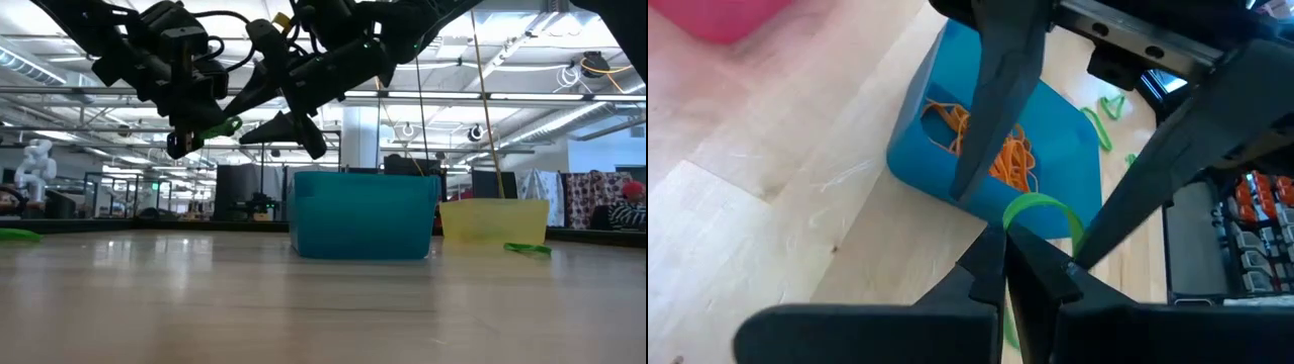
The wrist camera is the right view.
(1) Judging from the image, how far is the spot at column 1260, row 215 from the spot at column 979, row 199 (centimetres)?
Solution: 382.2 centimetres
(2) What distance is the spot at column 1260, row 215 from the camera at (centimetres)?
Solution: 299.3 centimetres
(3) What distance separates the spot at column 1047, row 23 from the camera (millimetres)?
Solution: 117 millimetres
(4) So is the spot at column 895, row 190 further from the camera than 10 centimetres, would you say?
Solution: yes
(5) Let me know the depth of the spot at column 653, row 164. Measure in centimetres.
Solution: 16.5 centimetres
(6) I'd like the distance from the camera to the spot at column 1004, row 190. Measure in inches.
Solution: 8.9 inches
